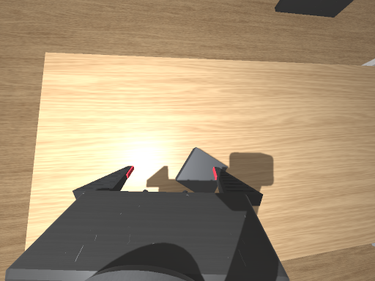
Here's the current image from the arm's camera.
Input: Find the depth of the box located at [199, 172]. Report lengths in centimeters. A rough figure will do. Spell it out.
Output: Twenty-nine centimetres.
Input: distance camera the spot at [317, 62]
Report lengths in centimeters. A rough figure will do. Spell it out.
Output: One hundred sixty-one centimetres.
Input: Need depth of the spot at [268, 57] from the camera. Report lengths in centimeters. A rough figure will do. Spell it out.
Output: One hundred fifty-two centimetres.
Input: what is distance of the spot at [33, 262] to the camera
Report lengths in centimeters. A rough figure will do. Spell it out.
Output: Six centimetres.
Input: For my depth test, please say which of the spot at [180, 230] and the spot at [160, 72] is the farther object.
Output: The spot at [160, 72].
